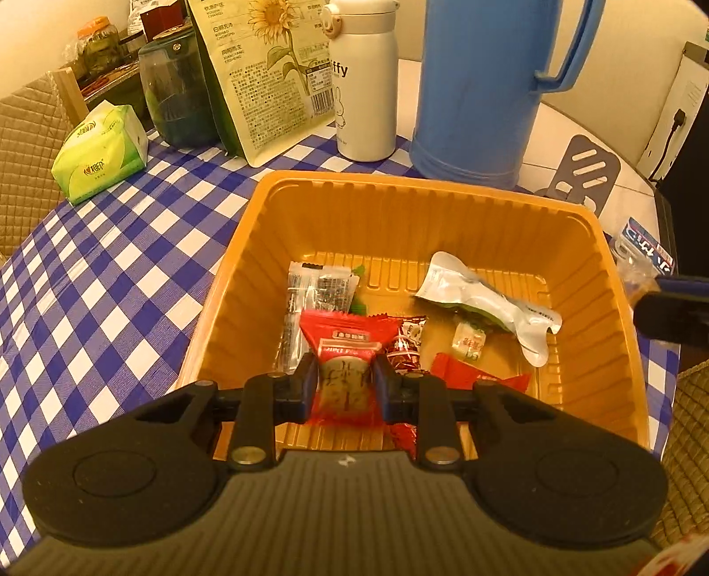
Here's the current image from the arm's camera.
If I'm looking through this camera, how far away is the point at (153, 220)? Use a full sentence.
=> The distance between the lens and the point at (153, 220) is 31.8cm.
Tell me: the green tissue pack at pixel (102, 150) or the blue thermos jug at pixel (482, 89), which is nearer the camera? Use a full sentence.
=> Of the two, the green tissue pack at pixel (102, 150) and the blue thermos jug at pixel (482, 89), the one nearest the camera is the blue thermos jug.
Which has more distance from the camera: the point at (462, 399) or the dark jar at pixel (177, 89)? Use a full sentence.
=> Of the dark jar at pixel (177, 89) and the point at (462, 399), the camera is farther from the dark jar at pixel (177, 89).
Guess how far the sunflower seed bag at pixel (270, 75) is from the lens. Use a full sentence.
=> The camera is separated from the sunflower seed bag at pixel (270, 75) by 32.2cm.
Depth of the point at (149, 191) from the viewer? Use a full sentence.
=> From the viewpoint of this photo, the point at (149, 191) is 34.9cm away.
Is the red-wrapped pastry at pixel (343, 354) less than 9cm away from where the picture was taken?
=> no
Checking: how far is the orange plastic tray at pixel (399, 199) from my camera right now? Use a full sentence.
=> As far as I can tell, the orange plastic tray at pixel (399, 199) is 23.9cm from the camera.
